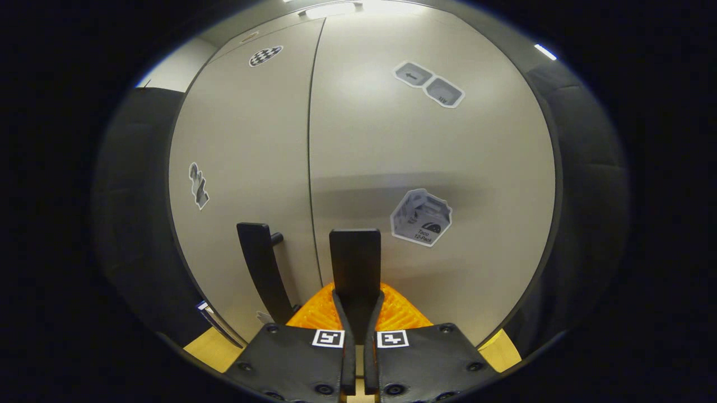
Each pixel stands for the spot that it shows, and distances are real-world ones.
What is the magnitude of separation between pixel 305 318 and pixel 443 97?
0.192m

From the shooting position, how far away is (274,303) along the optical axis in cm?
11.5

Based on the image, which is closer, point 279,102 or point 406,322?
point 406,322

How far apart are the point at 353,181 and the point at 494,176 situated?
0.111 meters

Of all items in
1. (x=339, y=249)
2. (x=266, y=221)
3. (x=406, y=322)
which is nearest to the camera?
(x=406, y=322)

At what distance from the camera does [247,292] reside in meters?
0.149

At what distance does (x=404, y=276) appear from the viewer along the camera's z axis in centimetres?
13.1

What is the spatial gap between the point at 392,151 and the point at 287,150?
0.258 ft

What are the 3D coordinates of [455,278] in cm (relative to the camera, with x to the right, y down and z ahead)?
(8.2, 7.0, 12.8)

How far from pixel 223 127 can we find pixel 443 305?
0.293m

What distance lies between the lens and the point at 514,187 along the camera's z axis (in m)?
0.110

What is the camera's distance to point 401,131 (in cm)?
11.5

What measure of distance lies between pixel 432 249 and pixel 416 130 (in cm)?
10.0

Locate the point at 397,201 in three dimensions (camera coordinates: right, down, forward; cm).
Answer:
(2.6, -0.3, 12.3)

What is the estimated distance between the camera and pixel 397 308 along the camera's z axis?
0.284ft

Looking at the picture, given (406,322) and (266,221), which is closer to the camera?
(406,322)

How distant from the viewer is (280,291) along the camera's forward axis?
0.113m

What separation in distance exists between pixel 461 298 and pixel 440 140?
0.520 feet

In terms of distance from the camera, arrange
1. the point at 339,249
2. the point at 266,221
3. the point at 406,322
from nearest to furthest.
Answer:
the point at 406,322 < the point at 339,249 < the point at 266,221

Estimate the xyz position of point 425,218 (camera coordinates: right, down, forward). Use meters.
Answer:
(0.047, 0.010, 0.122)

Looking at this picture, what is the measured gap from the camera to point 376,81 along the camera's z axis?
0.361 ft

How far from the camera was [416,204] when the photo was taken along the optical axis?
0.399 ft
